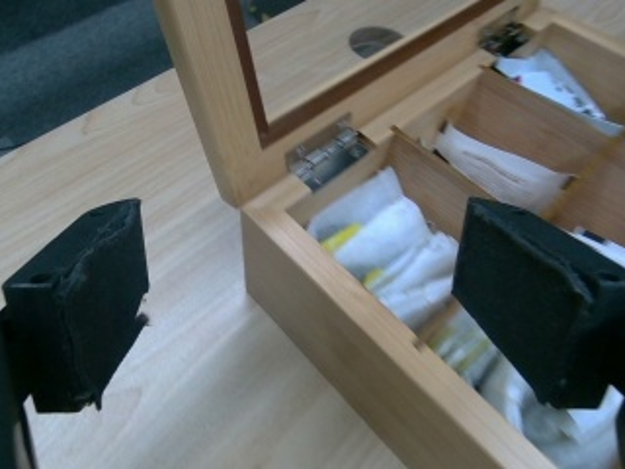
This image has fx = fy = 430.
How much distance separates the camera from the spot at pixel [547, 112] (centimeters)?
Looks like 21.0 centimeters.

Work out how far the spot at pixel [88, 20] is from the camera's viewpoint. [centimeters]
Its depth is about 141.9 centimeters.

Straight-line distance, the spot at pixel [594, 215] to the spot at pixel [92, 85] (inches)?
The distance is about 54.7 inches.

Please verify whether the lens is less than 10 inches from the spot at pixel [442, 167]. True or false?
true

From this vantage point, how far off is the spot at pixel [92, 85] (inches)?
Approximately 49.1 inches.

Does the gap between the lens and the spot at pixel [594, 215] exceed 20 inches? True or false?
false

